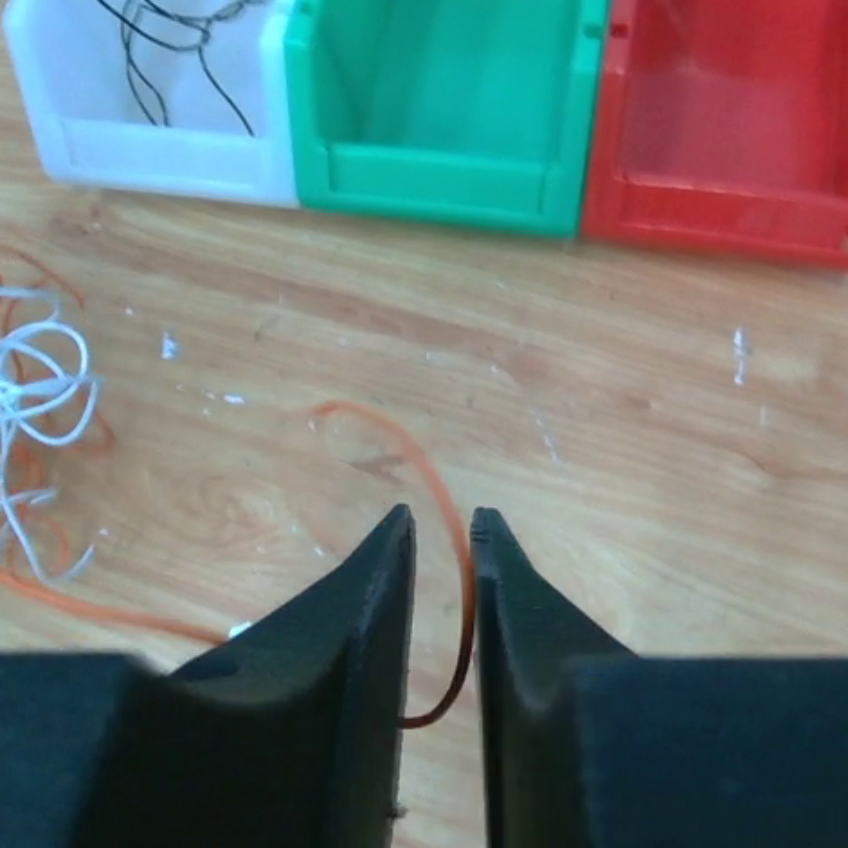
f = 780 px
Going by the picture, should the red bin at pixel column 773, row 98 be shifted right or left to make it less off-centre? left
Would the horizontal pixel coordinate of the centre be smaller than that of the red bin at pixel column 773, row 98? yes
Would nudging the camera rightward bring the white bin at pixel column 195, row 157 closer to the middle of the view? no
